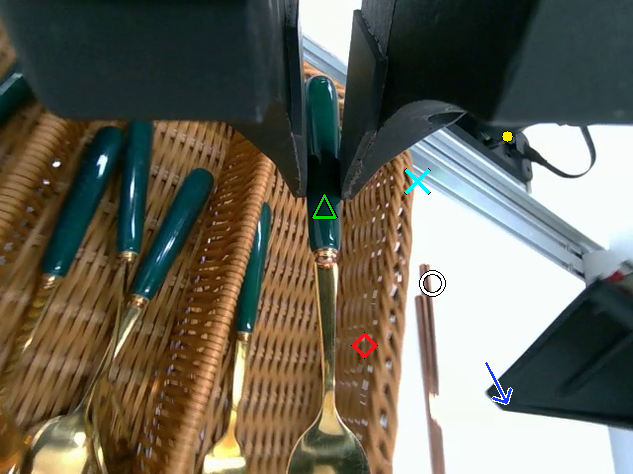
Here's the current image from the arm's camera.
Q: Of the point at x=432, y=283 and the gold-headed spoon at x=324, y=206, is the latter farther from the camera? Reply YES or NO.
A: NO
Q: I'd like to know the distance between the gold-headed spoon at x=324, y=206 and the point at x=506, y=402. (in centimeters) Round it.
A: They're about 15 centimetres apart.
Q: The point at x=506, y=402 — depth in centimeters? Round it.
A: 20 centimetres from the camera.
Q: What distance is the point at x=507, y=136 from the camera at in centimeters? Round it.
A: Close to 44 centimetres.
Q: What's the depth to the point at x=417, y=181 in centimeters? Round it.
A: I'd say 36 centimetres.
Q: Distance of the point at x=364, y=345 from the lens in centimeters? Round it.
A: It's roughly 22 centimetres from the lens.
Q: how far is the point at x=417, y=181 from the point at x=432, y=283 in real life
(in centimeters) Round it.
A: The distance is about 10 centimetres.
